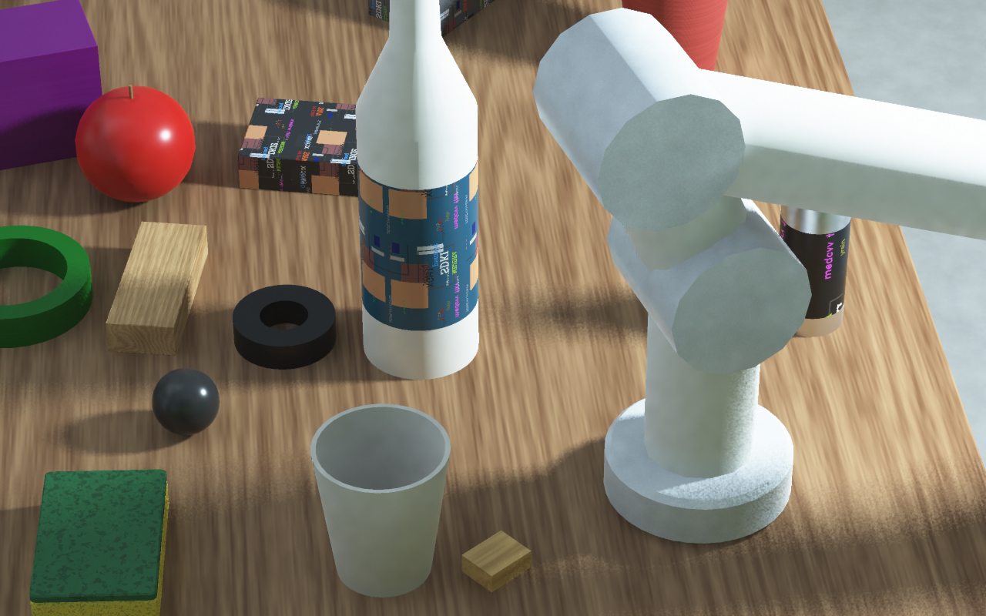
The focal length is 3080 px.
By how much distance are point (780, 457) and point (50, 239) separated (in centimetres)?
53.5

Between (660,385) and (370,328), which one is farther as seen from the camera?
(370,328)

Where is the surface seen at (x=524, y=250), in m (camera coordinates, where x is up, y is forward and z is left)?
(0.039, 2.116, -0.022)

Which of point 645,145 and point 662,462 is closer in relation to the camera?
point 645,145

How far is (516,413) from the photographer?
1.973 m

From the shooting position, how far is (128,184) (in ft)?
6.967

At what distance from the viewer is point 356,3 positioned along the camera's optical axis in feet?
7.796

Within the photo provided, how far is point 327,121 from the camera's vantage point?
7.194ft

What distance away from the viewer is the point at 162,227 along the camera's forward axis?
6.881 ft

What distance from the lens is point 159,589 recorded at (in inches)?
71.77

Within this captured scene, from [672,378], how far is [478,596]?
0.569 ft

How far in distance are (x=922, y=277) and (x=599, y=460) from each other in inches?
68.91

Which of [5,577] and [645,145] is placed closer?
[645,145]

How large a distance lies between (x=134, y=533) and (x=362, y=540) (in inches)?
5.65

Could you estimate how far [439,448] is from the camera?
71.60 inches

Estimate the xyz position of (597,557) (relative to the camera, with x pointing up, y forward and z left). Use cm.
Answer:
(-15.1, 186.3, -6.3)

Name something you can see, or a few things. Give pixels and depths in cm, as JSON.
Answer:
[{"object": "box", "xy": [300, 148], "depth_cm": 216.5}, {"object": "cup", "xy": [381, 521], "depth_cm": 178.7}]

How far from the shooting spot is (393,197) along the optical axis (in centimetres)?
191.8
